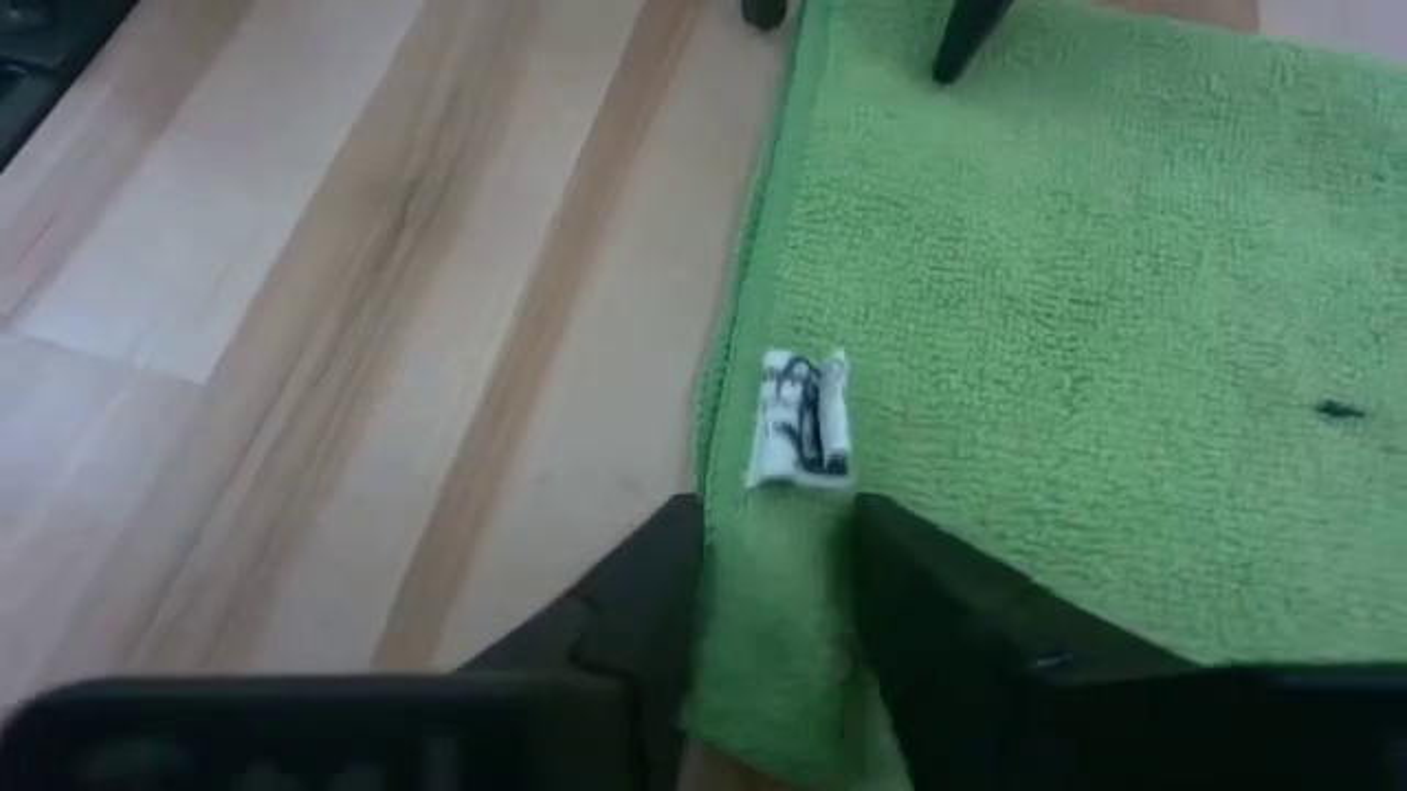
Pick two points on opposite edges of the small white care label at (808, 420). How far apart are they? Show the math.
True size: about 1.4 cm
Edge pixels: (757, 420), (847, 420)
Size in the image = 847 - 757 = 90 px
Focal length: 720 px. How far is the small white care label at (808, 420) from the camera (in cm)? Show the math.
Depth = focal length * true size / size in the image = 720 * 1.4 / 90 = 11.2 cm
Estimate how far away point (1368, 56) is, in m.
0.15
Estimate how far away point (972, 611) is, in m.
0.07
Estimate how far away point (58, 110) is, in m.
0.13
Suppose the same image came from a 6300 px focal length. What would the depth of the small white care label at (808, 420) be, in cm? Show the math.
Depth = focal length * true size / size in the image = 6300 * 1.4 / 90 = 98.0 cm
